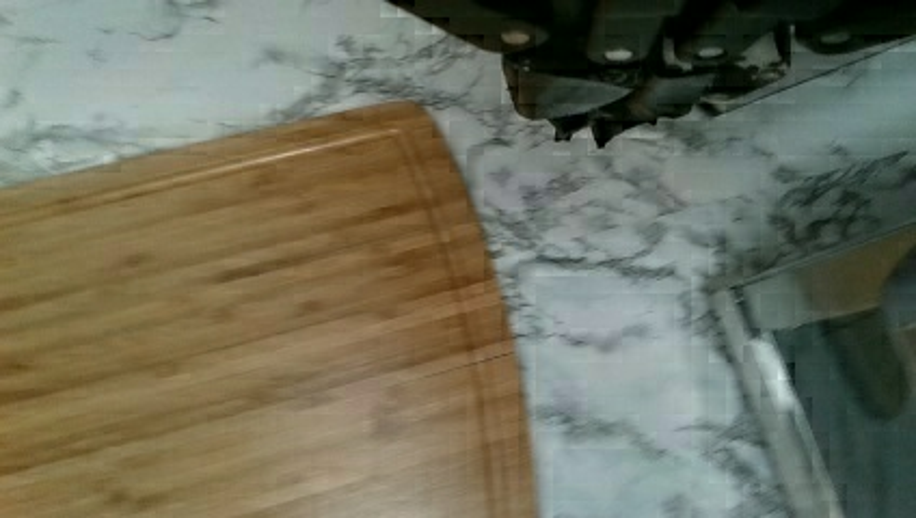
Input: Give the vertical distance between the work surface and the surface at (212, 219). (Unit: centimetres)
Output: 1.9 cm.
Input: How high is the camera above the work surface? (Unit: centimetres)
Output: 40.0 cm.
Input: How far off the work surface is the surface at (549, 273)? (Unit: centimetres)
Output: 0.0 cm.
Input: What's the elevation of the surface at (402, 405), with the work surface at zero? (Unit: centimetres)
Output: 1.8 cm.
